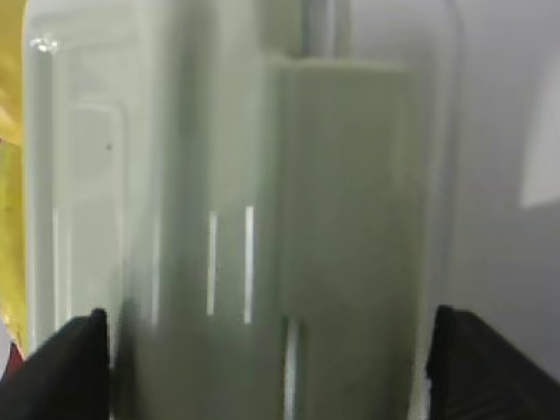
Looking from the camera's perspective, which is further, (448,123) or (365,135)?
(448,123)

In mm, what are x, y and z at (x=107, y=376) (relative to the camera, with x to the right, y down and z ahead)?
(-29, 28, 116)

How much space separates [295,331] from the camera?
0.090 metres

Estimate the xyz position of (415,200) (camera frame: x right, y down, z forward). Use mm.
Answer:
(19, -1, 98)

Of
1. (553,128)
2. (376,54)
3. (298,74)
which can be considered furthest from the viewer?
(376,54)

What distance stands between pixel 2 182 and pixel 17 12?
0.107 meters

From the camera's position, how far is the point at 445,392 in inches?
4.29

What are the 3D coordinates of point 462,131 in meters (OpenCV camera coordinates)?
(0.033, -0.014, 0.129)

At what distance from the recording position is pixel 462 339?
0.342ft

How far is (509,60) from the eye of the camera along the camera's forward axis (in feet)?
0.392

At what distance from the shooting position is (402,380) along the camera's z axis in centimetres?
10.3

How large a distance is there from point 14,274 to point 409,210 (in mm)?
227

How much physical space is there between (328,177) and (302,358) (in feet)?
0.078

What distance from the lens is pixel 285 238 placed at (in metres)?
0.087

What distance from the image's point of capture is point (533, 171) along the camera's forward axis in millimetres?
117

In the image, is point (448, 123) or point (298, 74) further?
point (448, 123)

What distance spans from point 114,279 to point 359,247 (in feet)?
0.146

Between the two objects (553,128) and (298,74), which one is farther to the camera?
(553,128)

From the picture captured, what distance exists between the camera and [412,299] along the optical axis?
0.102m

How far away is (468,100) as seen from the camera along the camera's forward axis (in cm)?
12.7

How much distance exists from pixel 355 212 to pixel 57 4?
0.244 feet

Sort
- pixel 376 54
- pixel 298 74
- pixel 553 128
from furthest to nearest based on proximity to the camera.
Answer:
pixel 376 54, pixel 553 128, pixel 298 74
